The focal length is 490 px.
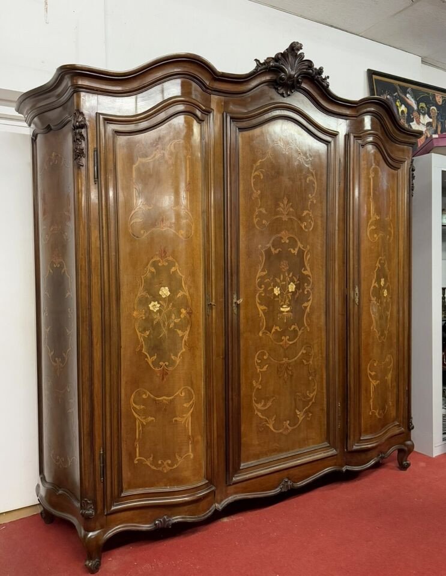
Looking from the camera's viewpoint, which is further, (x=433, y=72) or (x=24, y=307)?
(x=433, y=72)

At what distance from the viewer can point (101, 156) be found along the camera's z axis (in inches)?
75.0

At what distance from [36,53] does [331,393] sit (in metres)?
2.17

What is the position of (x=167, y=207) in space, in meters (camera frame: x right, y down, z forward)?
(-0.23, -0.32, 1.99)

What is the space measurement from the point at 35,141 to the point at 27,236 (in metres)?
0.46

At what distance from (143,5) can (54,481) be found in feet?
7.78

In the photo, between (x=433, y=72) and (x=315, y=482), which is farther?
(x=433, y=72)

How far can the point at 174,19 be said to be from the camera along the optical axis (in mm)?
2617

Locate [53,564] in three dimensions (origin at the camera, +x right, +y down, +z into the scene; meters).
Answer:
(-0.68, 1.10, 1.96)

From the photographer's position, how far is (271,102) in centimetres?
222

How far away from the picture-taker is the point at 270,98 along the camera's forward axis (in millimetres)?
2229

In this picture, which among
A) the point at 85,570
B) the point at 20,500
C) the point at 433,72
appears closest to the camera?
the point at 85,570

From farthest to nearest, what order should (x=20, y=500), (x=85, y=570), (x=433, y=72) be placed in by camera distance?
(x=433, y=72), (x=20, y=500), (x=85, y=570)

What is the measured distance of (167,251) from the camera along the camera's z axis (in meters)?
1.99

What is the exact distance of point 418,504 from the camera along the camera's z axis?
2.41 m

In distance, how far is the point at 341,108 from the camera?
7.96ft

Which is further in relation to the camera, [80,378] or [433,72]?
[433,72]

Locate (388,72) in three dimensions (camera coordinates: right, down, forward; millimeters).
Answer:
(1151, -1504, 3416)

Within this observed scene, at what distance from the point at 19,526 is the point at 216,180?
1.83 m

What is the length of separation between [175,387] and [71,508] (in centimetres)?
67

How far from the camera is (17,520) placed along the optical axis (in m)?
2.36

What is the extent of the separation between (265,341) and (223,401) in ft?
1.09

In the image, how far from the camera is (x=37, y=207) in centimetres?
225
